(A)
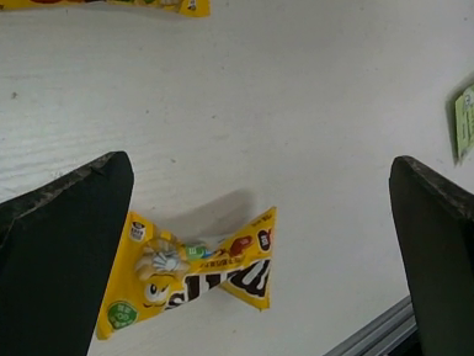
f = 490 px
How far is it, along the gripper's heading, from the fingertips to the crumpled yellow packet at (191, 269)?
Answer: 1.4 centimeters in the pointing direction.
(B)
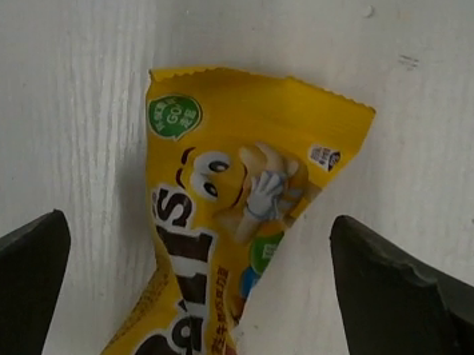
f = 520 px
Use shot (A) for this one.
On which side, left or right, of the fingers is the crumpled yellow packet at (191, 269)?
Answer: Left, that's it.
